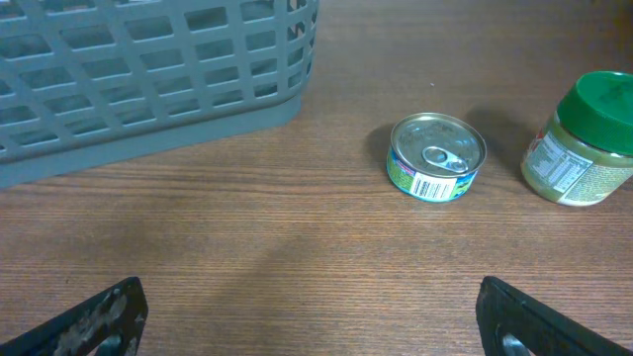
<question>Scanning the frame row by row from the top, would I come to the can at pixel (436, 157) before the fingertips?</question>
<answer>Yes</answer>
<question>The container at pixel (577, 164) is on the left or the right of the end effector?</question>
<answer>Right</answer>
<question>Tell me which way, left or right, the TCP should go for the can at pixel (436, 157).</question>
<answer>Right</answer>
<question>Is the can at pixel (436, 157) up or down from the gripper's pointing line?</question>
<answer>Down</answer>
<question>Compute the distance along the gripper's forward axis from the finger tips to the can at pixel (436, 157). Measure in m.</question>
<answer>0.165 metres</answer>
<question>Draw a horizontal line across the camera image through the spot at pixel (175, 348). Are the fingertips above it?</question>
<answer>Yes</answer>
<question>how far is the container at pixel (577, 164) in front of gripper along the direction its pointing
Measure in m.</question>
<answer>0.143 metres</answer>
